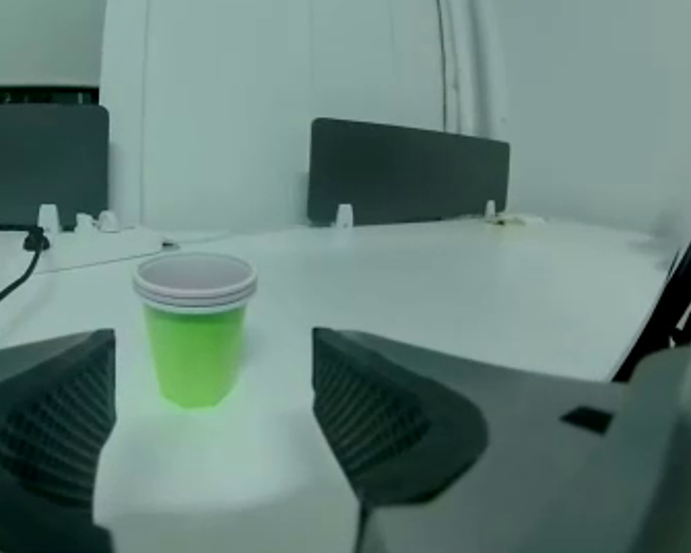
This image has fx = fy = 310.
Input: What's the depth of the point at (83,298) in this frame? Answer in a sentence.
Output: The point at (83,298) sits about 9.9 in away.
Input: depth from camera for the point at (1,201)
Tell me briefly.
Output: 12.8 in or so.
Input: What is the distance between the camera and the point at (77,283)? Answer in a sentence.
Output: I'd estimate 10.8 in.
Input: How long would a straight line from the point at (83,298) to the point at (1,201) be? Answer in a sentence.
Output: It's about 14.9 in.
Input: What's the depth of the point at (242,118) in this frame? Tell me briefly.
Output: Roughly 24.7 in.
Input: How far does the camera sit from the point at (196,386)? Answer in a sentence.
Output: The point at (196,386) sits about 6.8 in away.
